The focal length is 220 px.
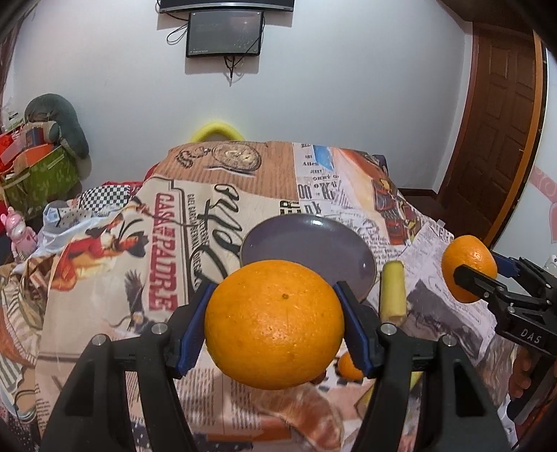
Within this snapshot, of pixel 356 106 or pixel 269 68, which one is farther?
pixel 356 106

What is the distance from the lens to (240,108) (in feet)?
3.783

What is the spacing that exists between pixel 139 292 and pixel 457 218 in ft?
7.754

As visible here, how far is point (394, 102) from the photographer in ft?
4.257

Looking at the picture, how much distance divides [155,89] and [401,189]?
2087 mm

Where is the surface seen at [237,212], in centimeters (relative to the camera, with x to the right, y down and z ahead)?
(-7.4, -2.5, 40.2)

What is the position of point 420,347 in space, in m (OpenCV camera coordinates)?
(0.053, 0.044, 0.061)

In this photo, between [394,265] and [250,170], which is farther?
[250,170]

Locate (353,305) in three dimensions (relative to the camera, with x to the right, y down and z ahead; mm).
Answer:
(33, 35, 89)

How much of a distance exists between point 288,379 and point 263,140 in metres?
1.372

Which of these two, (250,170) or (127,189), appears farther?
(127,189)

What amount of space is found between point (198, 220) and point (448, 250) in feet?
1.174

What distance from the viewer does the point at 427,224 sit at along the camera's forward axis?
0.413 m

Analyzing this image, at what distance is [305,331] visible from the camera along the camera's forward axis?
0.075 m

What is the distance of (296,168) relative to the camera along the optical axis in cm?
57.9

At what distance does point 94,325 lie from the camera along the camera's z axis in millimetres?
180

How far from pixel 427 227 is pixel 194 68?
4.207ft

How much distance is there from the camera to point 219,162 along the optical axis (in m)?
0.494

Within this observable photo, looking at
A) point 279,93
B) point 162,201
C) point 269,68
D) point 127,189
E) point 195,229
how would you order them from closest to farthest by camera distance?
1. point 195,229
2. point 162,201
3. point 127,189
4. point 269,68
5. point 279,93

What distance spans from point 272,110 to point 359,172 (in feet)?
2.913

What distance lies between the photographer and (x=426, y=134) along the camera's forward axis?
1.524m

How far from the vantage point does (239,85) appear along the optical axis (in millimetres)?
1067

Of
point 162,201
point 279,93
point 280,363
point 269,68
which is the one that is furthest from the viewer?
point 279,93
